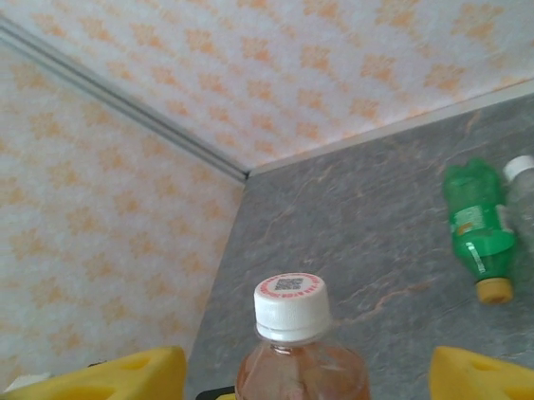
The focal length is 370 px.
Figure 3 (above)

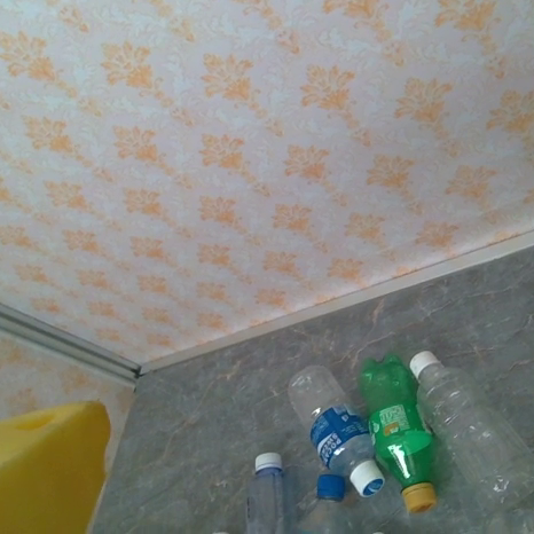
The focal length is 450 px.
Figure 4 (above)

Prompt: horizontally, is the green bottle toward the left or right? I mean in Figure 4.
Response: right

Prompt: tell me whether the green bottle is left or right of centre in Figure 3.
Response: right

